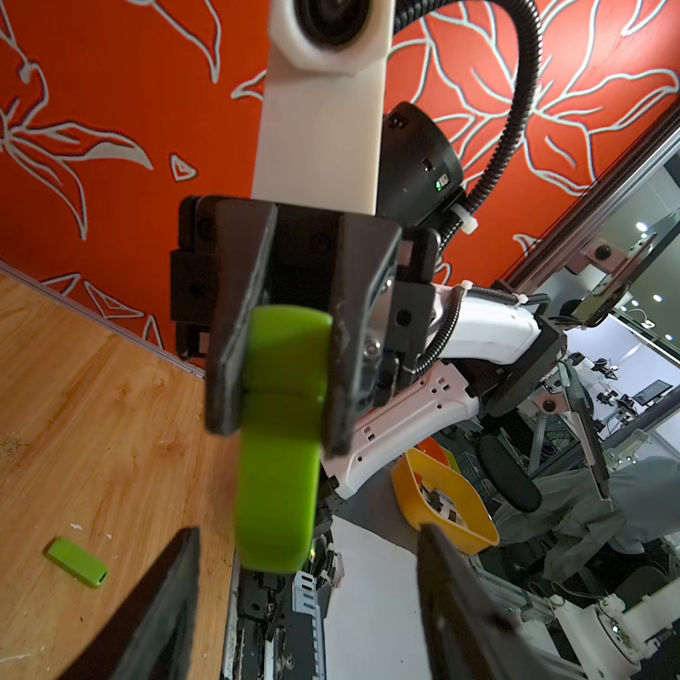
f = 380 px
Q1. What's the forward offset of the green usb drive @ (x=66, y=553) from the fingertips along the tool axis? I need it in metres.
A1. 0.169 metres

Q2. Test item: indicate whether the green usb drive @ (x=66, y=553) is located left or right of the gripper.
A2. Left

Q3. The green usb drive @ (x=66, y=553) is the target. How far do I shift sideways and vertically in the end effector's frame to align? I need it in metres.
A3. Left: 0.230 metres / down: 0.252 metres

